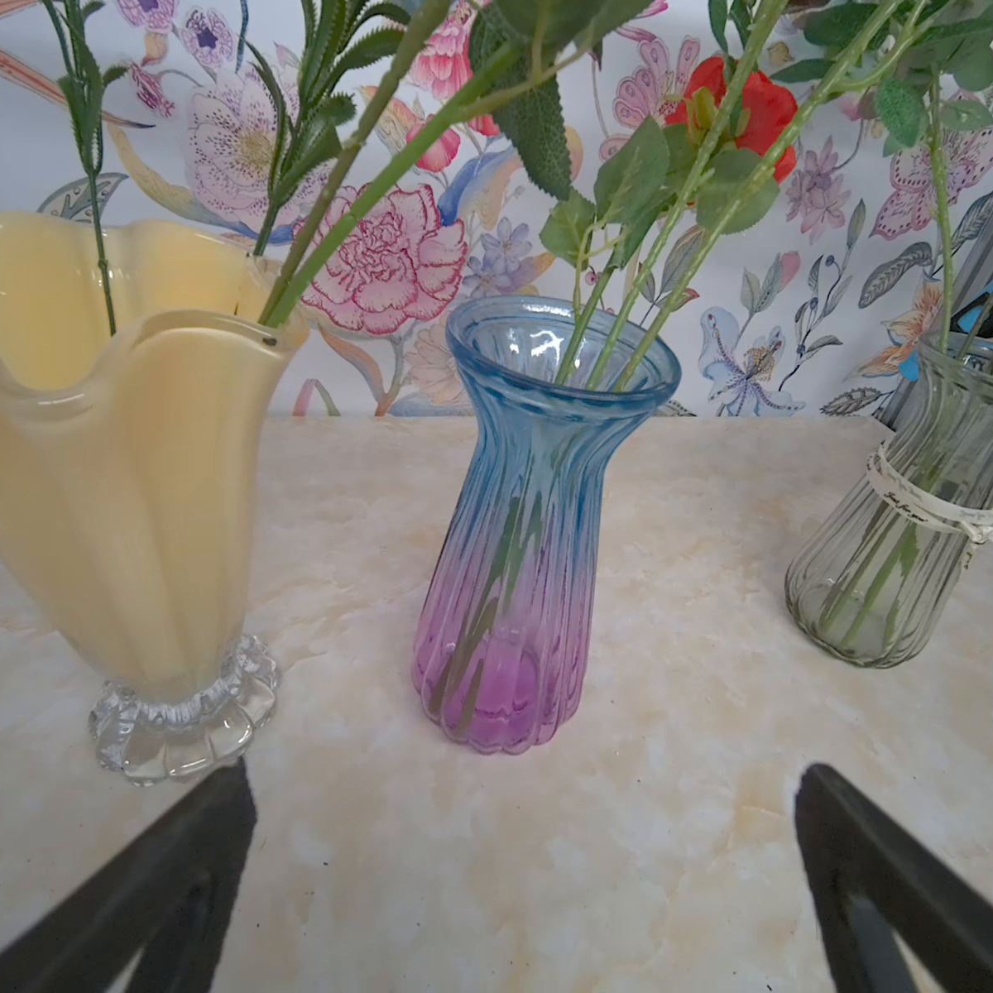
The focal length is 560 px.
I need to point straight at the yellow vase at (88, 439). How much left/right, how much up/down?
A) 13 centimeters to the left, 3 centimeters down B) 13 centimeters to the right, 3 centimeters down C) 13 centimeters to the left, 3 centimeters up D) 13 centimeters to the right, 3 centimeters up

C

what's the forward distance to the yellow vase at (88, 439) from the fingertips along the tool axis
A) 5 centimeters B) 9 centimeters

B

